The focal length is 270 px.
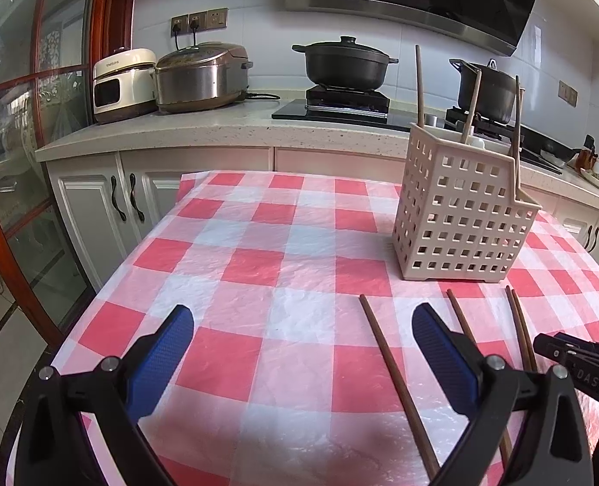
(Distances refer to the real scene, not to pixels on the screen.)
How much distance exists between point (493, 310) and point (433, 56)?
39.84 inches

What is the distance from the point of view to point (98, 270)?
2.500 feet

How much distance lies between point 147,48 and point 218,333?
1.268 metres

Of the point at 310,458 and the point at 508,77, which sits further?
the point at 508,77

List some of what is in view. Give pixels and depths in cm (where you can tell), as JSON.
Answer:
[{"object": "rice cooker", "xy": [200, 78], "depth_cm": 58.1}, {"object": "wood-framed glass door", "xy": [23, 121]}, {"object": "beige perforated utensil holder", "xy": [464, 208], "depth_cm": 20.8}, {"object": "kitchen counter", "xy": [218, 130], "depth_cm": 44.8}, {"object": "stove", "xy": [347, 101], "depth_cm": 60.2}, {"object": "white appliance", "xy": [122, 85], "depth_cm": 59.0}]

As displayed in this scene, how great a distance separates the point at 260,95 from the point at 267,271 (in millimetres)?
882

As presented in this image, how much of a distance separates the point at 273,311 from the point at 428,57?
1081 millimetres

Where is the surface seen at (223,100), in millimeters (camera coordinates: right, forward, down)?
(-220, 664, -406)

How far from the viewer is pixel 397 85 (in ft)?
2.810

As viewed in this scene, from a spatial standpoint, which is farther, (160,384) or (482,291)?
(482,291)

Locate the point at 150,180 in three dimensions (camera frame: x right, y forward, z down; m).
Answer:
(-0.354, 0.550, -0.145)

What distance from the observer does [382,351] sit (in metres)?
0.193

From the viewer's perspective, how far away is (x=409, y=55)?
774 mm

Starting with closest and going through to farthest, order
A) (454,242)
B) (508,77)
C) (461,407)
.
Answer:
1. (461,407)
2. (454,242)
3. (508,77)

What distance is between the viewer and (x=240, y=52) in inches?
25.76

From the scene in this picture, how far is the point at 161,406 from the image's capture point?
14.5 cm

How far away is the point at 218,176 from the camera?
489 millimetres

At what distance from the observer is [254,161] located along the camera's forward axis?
49.6 cm
